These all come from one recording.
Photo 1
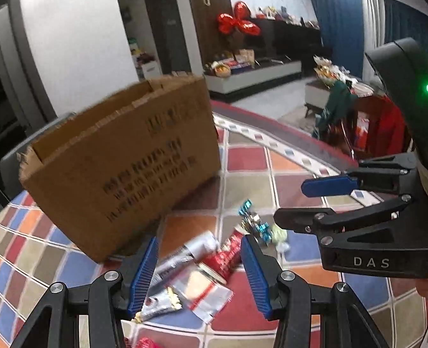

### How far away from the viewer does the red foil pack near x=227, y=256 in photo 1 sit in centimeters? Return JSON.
{"estimate_cm": 19.0}

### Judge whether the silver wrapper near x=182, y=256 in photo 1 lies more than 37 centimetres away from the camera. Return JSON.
{"estimate": false}

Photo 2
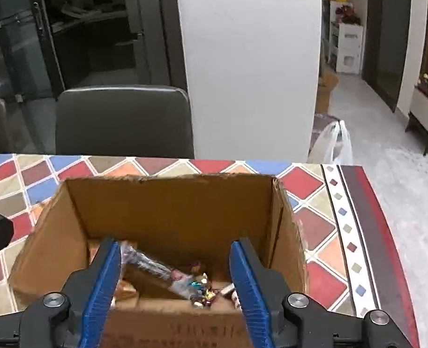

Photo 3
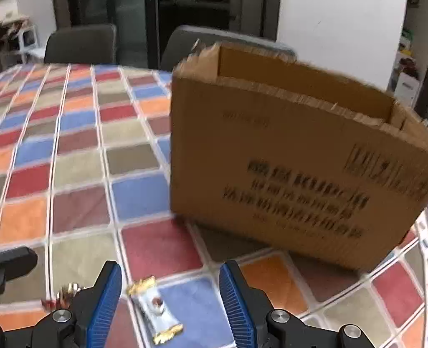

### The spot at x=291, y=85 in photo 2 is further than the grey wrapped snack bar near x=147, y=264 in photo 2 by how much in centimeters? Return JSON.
{"estimate_cm": 91.3}

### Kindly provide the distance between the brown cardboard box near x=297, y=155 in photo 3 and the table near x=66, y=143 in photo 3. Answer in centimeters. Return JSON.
{"estimate_cm": 34.2}

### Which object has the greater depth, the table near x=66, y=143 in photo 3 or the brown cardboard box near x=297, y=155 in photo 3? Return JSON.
{"estimate": "table"}

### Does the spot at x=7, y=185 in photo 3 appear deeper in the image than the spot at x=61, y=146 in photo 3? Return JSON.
{"estimate": false}

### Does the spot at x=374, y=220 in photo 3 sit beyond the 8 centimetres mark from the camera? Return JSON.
{"estimate": true}

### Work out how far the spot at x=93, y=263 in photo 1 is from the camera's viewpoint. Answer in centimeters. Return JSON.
{"estimate_cm": 20.8}

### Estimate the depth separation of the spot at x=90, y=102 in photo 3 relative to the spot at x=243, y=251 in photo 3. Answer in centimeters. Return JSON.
{"estimate_cm": 23.0}

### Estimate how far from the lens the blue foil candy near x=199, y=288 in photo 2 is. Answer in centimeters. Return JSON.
{"estimate_cm": 32.5}

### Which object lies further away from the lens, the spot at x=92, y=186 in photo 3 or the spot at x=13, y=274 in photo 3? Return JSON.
{"estimate": "spot at x=92, y=186 in photo 3"}

